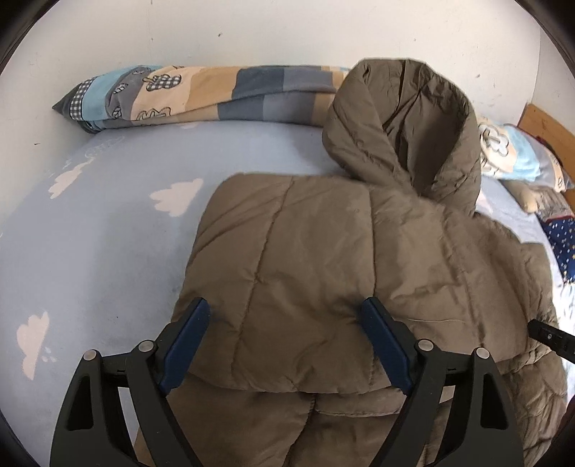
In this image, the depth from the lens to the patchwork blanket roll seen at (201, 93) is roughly 41 centimetres.
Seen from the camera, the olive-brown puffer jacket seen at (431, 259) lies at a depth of 13 centimetres.
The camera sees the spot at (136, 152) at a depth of 37 centimetres.
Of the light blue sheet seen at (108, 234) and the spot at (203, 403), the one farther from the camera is the light blue sheet seen at (108, 234).
